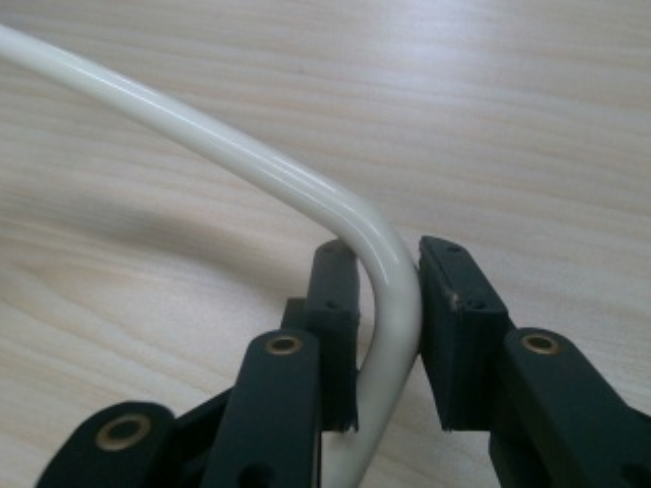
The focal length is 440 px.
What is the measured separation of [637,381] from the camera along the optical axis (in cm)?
12.8

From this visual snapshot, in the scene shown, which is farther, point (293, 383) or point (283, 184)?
point (283, 184)

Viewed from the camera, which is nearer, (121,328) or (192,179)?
(121,328)

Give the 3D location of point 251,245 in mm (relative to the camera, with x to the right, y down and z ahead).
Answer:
(-27, 0, 164)

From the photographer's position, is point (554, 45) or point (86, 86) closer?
point (86, 86)

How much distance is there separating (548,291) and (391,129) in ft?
0.286

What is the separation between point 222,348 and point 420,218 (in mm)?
83

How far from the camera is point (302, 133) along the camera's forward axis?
0.184 meters

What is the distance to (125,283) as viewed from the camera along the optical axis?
16.2cm

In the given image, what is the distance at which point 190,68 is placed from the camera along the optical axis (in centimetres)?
20.9

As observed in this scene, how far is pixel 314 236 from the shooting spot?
0.532 feet

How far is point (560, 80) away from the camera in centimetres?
18.3

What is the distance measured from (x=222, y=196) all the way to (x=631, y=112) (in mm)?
167

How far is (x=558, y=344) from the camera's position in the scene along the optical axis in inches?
2.73

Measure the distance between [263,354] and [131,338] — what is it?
102 mm

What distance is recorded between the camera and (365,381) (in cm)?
9.0

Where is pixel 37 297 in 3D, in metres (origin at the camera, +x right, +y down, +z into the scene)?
(-0.104, 0.019, 0.163)
